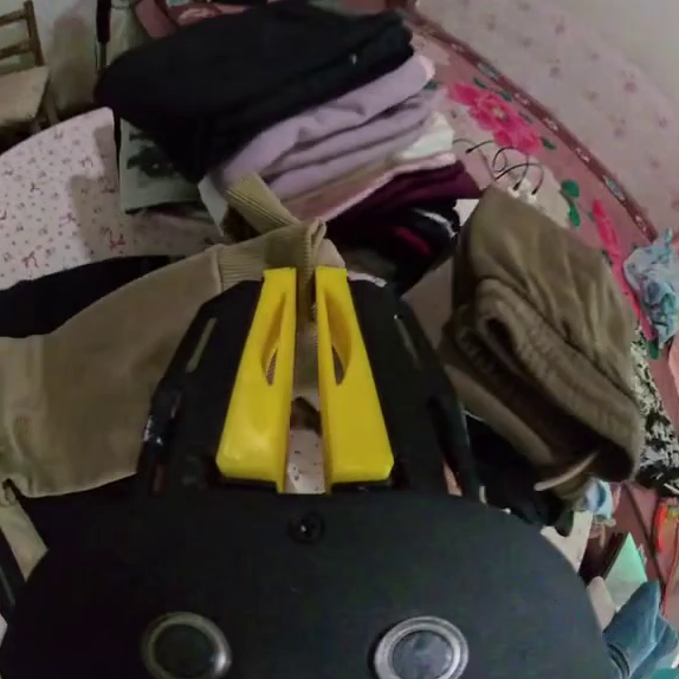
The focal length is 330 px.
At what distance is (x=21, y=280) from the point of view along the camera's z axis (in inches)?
11.66

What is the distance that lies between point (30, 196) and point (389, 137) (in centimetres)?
56.9

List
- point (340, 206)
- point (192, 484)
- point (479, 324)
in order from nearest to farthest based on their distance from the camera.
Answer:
point (192, 484), point (479, 324), point (340, 206)

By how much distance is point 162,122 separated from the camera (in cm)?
22.8

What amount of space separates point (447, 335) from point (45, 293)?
0.446m

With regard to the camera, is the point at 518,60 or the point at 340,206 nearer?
the point at 340,206

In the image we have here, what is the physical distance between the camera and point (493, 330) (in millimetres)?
219

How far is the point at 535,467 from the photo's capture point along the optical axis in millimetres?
234

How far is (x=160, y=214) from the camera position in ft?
1.384

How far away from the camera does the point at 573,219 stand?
1.035 m

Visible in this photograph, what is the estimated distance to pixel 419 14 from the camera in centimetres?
166.4

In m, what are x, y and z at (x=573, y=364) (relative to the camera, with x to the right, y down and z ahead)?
(0.173, 0.026, 0.216)

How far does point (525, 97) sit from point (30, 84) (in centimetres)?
272.2

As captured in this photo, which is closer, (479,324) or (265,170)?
(479,324)

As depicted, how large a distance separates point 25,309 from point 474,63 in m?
2.475

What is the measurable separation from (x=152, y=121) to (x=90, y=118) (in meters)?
0.431

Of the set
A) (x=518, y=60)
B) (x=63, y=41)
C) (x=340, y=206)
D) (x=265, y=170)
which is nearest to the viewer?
(x=265, y=170)

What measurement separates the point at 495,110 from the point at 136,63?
62.47 inches

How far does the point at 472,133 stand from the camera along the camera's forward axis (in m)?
1.018

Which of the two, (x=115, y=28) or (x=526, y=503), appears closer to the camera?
(x=526, y=503)

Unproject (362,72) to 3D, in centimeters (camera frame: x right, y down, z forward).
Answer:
(3.3, -27.4, 27.1)

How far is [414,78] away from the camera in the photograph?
0.306m

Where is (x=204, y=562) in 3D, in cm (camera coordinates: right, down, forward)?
(-2.0, 3.7, 4.5)
